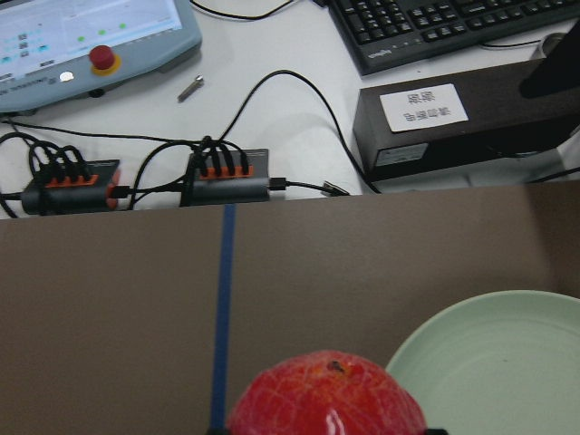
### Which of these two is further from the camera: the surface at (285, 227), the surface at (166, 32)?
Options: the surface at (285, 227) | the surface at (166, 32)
the surface at (166, 32)

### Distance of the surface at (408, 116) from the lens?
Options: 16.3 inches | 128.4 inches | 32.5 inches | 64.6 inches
16.3 inches

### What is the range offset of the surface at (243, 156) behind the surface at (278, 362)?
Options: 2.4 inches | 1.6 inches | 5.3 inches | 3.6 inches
5.3 inches

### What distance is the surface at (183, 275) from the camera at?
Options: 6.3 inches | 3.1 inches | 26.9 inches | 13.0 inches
13.0 inches

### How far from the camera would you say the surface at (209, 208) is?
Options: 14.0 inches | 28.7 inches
14.0 inches

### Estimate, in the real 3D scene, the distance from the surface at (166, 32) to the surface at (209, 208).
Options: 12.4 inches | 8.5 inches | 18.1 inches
12.4 inches

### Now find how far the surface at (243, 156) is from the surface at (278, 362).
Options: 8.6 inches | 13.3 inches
8.6 inches

